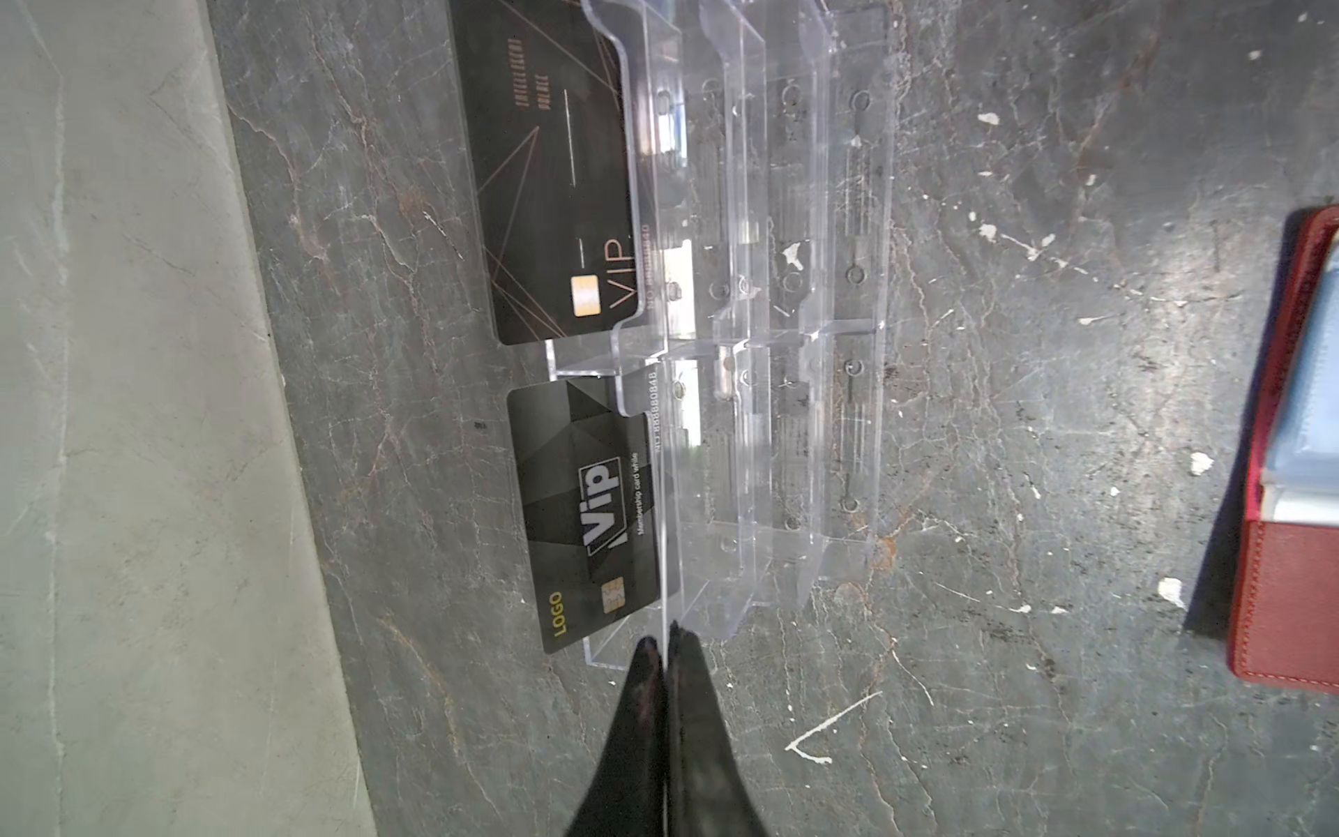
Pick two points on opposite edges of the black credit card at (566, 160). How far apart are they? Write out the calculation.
Actual span ≈ 4.4 cm
Edge pixels: (473, 173), (626, 152)
Apparent span = √((626 − 473)² + (173 − 152)²) = 154 px
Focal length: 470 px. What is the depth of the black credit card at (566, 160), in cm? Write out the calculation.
Depth = focal length × actual span / apparent span = 470 × 4.4 / 154 = 13.4 cm
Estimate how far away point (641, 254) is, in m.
0.150
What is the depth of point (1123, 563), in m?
0.192
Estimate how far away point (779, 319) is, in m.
0.213
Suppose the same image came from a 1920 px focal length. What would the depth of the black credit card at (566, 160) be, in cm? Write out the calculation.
Depth = focal length × actual span / apparent span = 1920 × 4.4 / 154 = 54.9 cm
